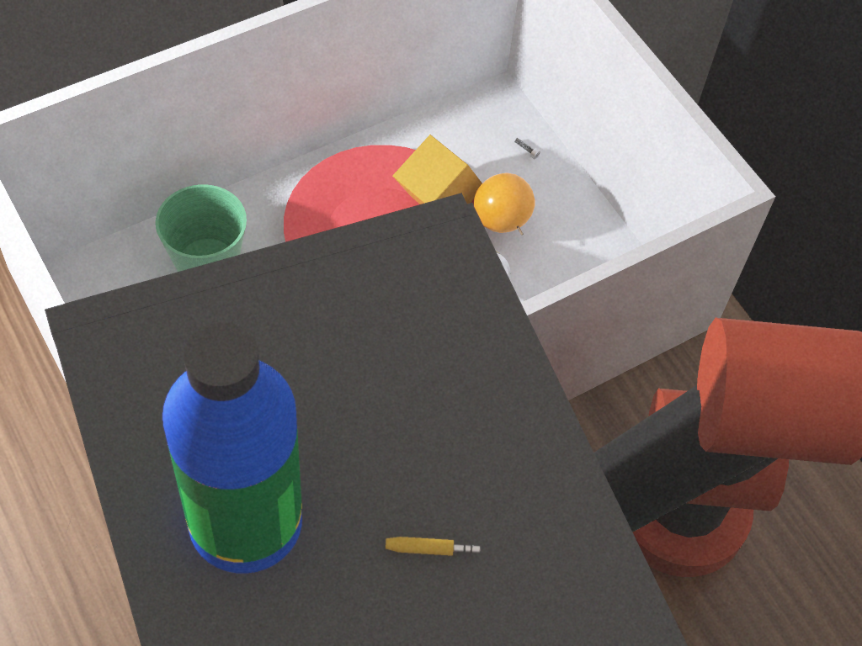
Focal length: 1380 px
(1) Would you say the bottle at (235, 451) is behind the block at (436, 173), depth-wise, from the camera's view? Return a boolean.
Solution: False
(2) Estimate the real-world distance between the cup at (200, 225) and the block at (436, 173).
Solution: 0.24 meters.
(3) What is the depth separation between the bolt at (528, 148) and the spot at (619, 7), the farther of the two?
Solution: 0.97 meters.
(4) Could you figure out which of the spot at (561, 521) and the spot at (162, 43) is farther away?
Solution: The spot at (162, 43).
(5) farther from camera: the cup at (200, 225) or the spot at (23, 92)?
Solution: The spot at (23, 92).
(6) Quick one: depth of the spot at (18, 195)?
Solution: 1.30 meters.
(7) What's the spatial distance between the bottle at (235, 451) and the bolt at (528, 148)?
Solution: 0.96 meters.
